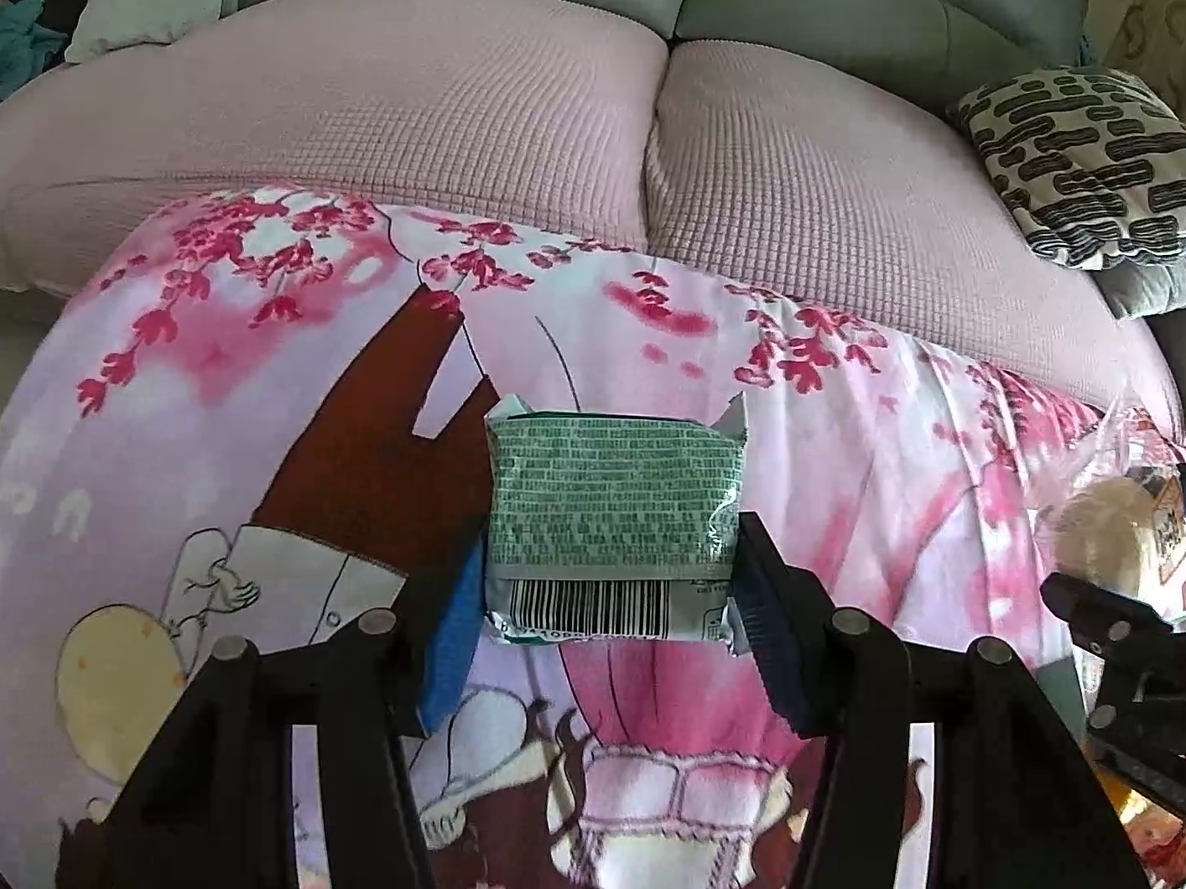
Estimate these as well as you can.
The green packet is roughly 2.1 inches across.
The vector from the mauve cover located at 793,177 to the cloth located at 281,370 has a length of 13.5 inches.
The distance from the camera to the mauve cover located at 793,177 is 13.2 inches.
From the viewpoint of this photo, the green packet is 4.2 inches away.
